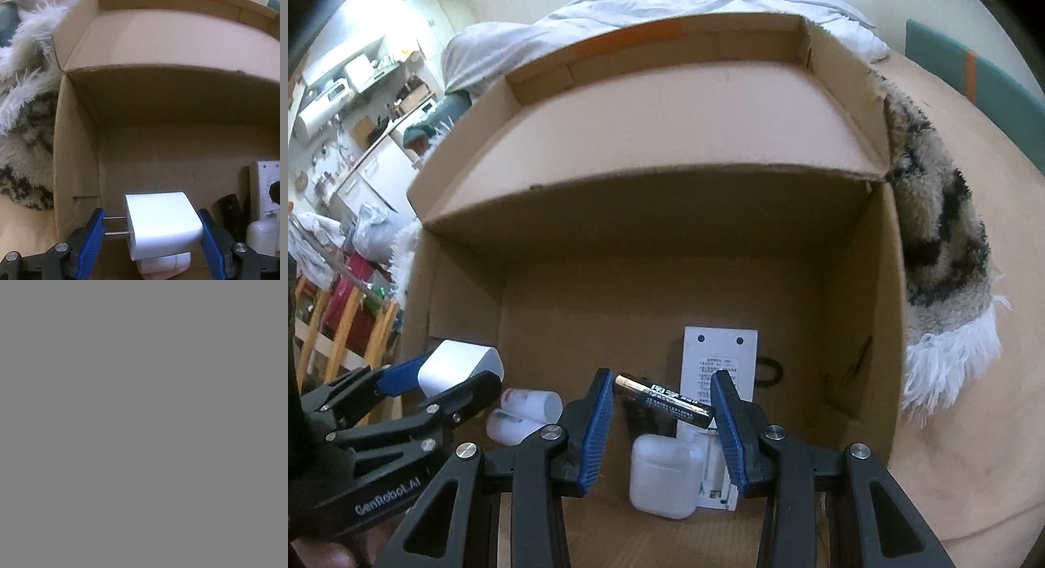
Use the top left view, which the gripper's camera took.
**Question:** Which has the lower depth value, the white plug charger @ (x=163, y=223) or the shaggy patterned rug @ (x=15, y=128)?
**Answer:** Closer: the white plug charger

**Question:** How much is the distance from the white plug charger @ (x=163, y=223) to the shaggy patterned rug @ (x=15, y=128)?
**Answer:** Around 17.8 centimeters, point to point.

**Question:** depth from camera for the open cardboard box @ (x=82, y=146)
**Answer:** Maybe 14.4 centimeters.

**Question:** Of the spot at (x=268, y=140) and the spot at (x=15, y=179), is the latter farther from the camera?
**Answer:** no

